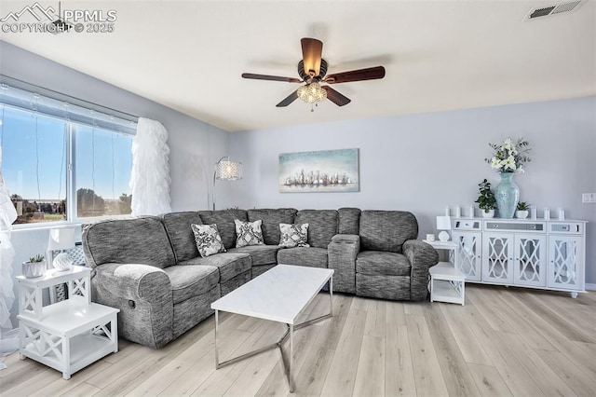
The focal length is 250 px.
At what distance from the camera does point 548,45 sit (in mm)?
2012

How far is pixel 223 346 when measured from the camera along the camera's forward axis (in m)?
2.02

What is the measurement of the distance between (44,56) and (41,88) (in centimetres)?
28

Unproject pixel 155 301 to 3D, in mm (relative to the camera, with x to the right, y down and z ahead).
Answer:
(-1079, 777, 1894)

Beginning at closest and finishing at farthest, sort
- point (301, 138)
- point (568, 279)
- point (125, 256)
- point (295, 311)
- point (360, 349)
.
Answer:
point (295, 311) < point (360, 349) < point (125, 256) < point (568, 279) < point (301, 138)

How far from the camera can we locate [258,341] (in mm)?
2078

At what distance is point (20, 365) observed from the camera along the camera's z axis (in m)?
1.77

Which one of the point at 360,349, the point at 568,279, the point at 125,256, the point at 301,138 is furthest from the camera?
the point at 301,138

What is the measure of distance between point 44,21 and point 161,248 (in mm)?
2024

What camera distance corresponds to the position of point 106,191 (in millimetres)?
2771

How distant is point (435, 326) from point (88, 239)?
10.4ft

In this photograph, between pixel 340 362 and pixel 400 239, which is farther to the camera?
pixel 400 239

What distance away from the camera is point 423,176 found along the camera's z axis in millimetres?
3744

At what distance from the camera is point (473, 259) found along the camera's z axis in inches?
128

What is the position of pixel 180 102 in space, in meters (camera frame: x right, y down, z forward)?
(-1.51, -1.23, 3.21)

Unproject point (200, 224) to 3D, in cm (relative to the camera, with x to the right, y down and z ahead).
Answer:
(-130, 34, 335)

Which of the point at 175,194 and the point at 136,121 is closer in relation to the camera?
the point at 136,121

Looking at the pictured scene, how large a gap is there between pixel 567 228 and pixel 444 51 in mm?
2644

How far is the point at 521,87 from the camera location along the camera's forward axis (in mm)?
2803

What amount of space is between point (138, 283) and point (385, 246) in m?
2.83

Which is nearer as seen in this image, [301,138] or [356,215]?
[356,215]

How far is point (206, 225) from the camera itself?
10.6 ft

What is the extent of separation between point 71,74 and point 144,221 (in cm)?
154
